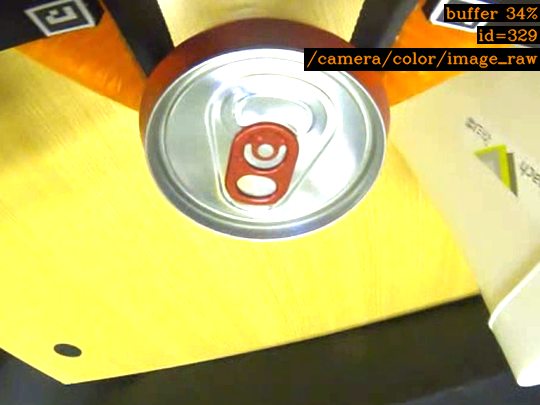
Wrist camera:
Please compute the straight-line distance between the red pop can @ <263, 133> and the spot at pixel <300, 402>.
Approximately 0.528m.
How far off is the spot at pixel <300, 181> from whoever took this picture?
Approximately 0.099m.
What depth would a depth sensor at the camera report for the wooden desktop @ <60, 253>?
Approximately 0.417m.
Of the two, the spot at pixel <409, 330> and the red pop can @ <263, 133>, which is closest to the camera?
The red pop can @ <263, 133>.
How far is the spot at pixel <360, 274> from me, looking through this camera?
Approximately 0.515m.
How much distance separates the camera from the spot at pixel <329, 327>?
Approximately 0.602m.
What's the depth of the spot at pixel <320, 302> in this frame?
Approximately 0.550m.
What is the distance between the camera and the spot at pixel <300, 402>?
Approximately 0.485m.
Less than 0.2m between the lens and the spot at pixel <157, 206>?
No.
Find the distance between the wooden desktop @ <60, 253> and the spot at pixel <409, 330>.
Approximately 0.516m.
